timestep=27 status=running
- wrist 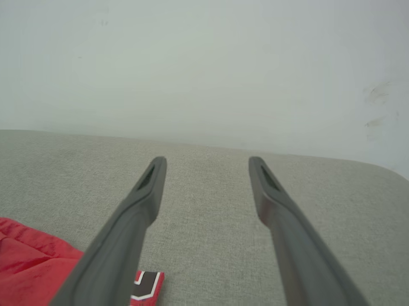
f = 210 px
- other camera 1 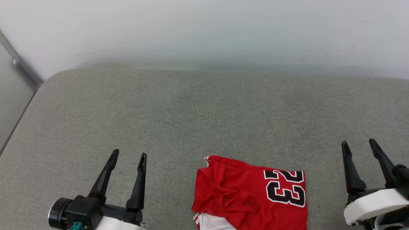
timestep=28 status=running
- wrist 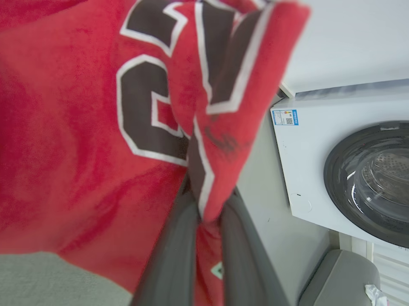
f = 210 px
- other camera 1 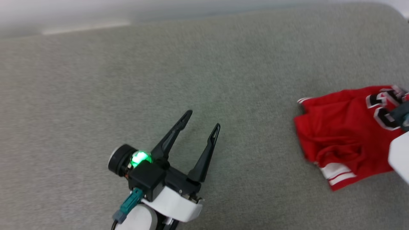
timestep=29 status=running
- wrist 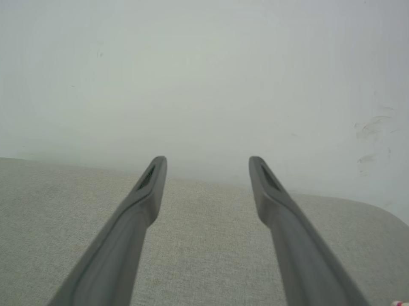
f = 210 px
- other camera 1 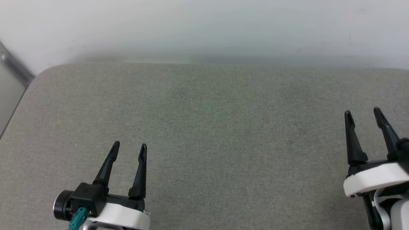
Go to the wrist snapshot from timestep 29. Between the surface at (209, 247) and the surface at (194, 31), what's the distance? 18.7 in.
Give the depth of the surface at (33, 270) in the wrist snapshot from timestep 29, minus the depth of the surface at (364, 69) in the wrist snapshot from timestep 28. -13.3 in.
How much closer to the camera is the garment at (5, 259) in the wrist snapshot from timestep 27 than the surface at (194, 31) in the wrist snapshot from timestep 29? 11.5 in.
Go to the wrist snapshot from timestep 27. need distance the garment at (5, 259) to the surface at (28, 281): 1.5 in.
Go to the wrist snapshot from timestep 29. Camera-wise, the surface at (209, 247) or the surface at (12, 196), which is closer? The surface at (209, 247).
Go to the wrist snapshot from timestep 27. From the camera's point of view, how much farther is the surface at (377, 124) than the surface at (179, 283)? 13.3 in.
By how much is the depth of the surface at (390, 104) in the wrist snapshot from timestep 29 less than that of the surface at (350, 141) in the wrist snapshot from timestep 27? 4.1 in.
